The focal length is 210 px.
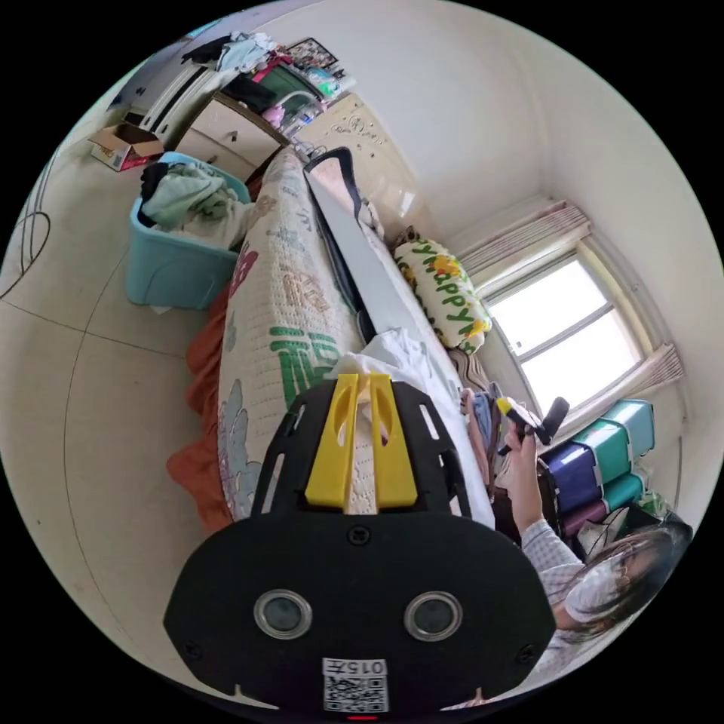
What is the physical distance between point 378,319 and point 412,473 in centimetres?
33.1

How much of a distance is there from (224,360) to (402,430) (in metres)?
0.244

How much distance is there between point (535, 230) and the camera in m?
1.551

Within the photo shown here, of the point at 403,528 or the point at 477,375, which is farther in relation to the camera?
the point at 477,375

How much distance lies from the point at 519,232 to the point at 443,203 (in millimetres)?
899

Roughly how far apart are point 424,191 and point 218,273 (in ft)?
6.842

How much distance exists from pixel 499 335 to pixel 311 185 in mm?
1910

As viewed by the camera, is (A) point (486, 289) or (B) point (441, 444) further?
(A) point (486, 289)

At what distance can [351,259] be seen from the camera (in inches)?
17.43

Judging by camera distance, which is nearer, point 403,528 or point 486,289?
point 403,528

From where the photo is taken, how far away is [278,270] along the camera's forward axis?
25.1 cm

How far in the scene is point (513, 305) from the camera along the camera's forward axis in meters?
1.919

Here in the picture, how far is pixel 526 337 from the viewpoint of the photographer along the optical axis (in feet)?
5.881

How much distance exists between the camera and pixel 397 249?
1.570 meters

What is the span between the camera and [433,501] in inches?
2.29

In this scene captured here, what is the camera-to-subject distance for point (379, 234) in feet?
4.726

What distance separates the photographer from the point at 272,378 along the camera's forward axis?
18.0 centimetres

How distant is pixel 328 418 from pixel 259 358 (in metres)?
0.134

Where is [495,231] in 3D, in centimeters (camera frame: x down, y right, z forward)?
(-155.3, 144.8, 181.7)

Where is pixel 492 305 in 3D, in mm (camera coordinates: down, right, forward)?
(-724, 1404, 2043)

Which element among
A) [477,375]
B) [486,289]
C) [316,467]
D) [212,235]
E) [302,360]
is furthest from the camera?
[486,289]

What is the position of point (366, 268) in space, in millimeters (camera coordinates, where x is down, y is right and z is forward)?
(-270, 0, 523)

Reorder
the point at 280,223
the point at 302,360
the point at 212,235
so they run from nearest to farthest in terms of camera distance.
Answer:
the point at 302,360 → the point at 280,223 → the point at 212,235
